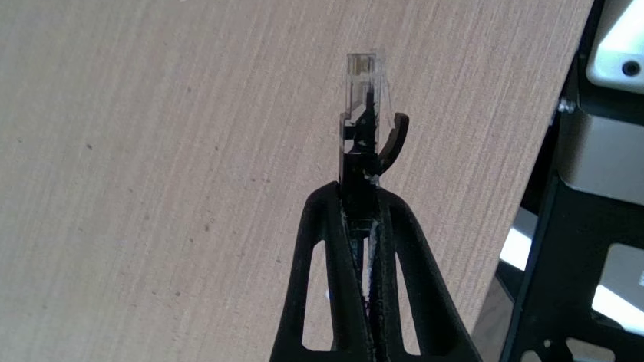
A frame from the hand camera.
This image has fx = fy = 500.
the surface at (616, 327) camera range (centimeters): 29.8
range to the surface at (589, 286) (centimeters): 30.3
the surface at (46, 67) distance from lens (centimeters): 33.9
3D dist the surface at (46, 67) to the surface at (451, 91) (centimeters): 26.5
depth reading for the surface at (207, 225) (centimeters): 30.2
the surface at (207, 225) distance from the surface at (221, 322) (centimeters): 5.9
